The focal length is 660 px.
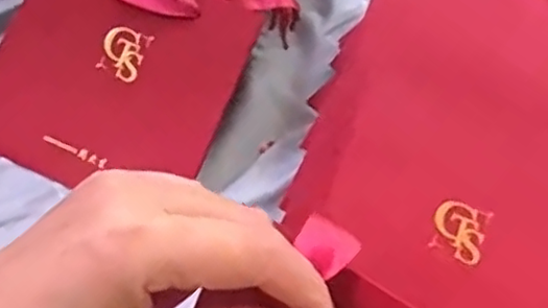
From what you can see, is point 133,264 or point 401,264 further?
point 401,264

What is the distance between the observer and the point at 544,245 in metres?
0.384

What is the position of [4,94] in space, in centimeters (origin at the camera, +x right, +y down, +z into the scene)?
(-16.7, -3.7, 38.7)

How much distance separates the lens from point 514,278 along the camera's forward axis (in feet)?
1.228

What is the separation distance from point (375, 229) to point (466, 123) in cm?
9.4

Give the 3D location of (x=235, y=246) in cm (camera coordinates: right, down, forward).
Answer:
(-1.2, 2.6, 18.8)

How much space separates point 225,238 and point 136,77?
229mm

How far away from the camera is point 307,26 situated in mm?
535

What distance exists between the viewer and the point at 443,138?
1.337 ft

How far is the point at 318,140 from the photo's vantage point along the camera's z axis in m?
0.419

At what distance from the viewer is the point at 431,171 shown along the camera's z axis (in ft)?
1.286

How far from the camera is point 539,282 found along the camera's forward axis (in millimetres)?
375

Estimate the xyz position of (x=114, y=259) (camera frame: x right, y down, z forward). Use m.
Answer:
(-0.044, 0.029, 0.178)

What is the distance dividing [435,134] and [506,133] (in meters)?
0.045

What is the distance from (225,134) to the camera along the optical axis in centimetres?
43.0

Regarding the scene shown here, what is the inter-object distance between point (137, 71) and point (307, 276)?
23.1 centimetres

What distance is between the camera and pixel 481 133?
0.417 meters

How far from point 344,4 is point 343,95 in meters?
0.151

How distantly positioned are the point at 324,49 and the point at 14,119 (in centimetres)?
24.4
